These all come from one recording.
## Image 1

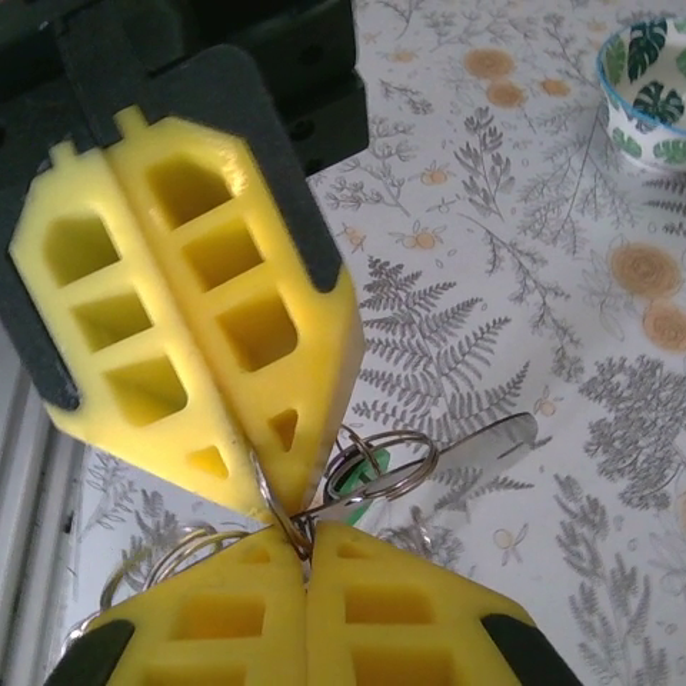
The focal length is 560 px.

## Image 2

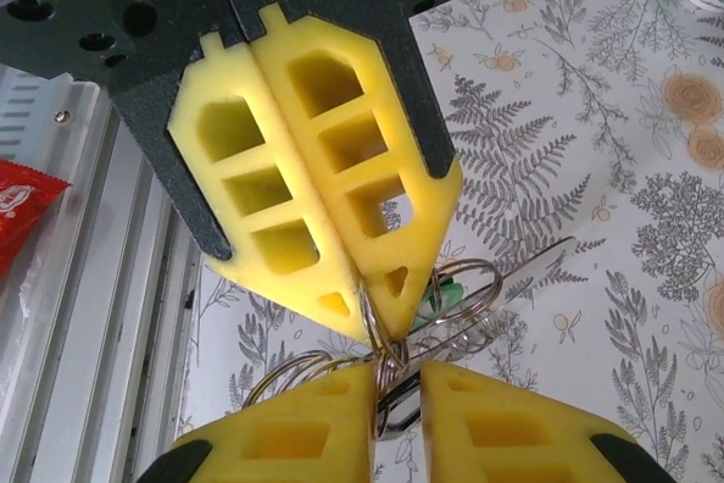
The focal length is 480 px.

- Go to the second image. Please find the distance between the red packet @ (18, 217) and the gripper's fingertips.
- Close to 27.3 centimeters.
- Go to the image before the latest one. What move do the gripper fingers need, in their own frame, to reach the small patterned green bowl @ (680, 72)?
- The fingertips need to go 26.4 centimeters to the right, 8.0 centimeters up and 35.0 centimeters forward.
